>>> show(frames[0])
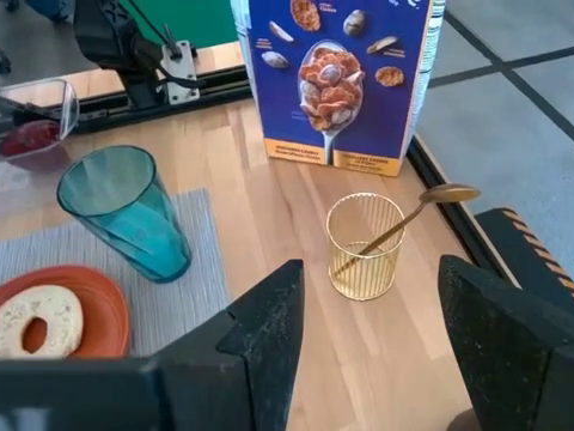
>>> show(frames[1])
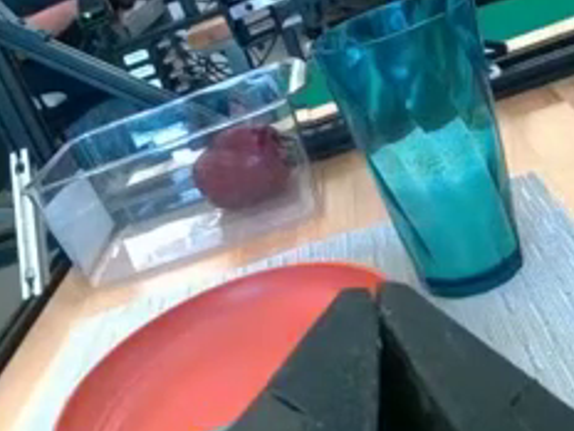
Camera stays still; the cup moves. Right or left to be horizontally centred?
left
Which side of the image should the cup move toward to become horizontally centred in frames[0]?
right
